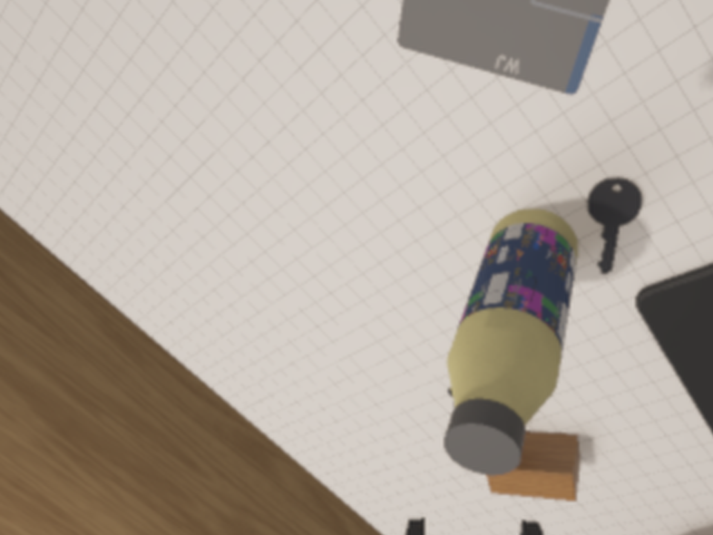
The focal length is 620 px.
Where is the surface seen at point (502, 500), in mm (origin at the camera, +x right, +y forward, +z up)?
(116, 474, -186)

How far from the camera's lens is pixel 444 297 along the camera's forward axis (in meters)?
0.375

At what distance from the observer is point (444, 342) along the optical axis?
39.6 centimetres

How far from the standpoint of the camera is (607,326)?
345 mm

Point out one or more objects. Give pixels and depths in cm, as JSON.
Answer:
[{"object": "block", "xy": [542, 469], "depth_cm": 38.6}, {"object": "card", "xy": [502, 3], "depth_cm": 27.1}, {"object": "bottle", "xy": [511, 339], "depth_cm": 24.3}, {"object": "key", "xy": [613, 212], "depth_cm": 30.1}]

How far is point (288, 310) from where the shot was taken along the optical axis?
1.413 feet

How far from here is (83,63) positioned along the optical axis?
371 millimetres

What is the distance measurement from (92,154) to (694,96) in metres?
0.339

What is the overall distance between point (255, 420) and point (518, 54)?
0.365 meters

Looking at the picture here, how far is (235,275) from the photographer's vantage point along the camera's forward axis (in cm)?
42.8

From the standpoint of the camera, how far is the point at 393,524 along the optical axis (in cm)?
55.0

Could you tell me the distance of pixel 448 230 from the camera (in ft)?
1.137

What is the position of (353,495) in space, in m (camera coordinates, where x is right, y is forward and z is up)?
(-0.002, 0.543, -0.204)
